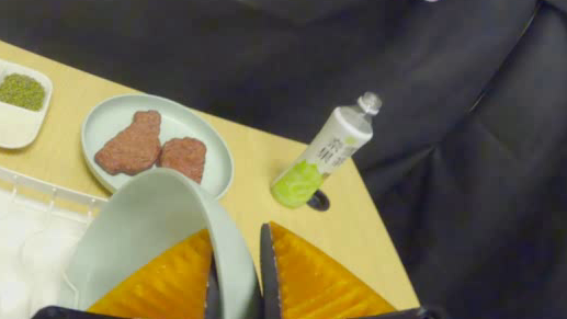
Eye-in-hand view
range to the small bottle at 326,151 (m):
0.44
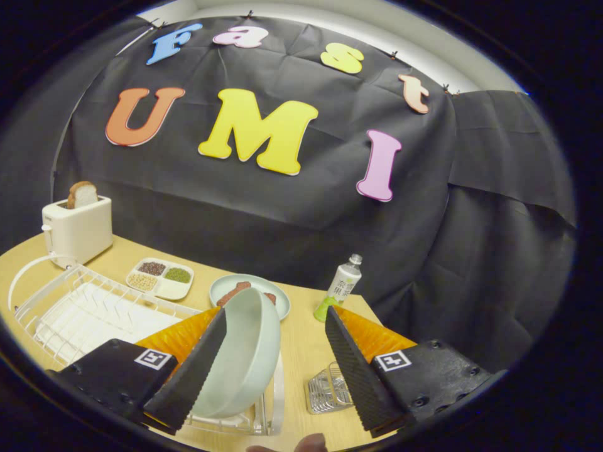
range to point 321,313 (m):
0.45
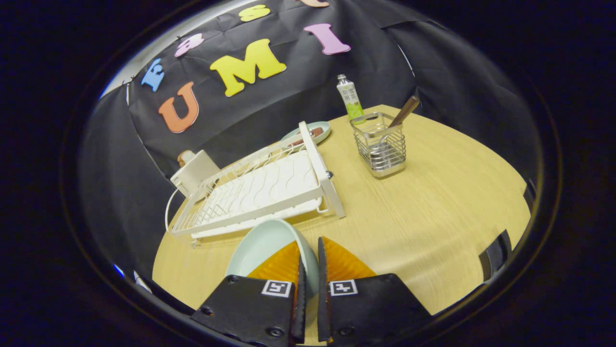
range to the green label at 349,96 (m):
0.43
